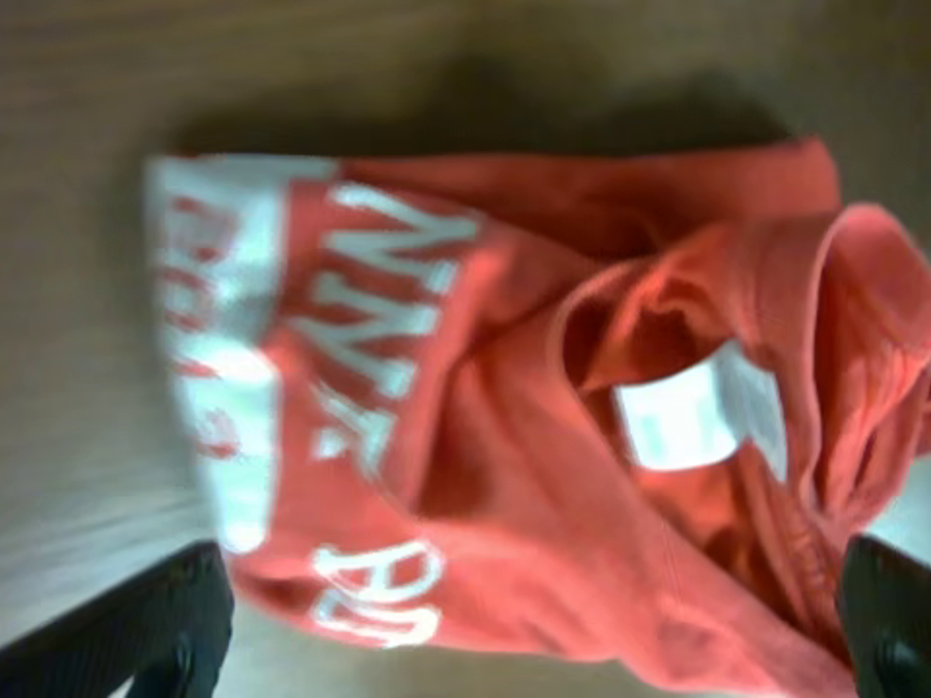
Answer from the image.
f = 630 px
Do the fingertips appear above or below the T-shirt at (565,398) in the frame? below
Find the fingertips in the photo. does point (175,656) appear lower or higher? lower
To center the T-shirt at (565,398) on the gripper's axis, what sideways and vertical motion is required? 0.8 centimeters right; 2.3 centimeters down
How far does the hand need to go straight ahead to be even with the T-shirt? 9.1 centimeters
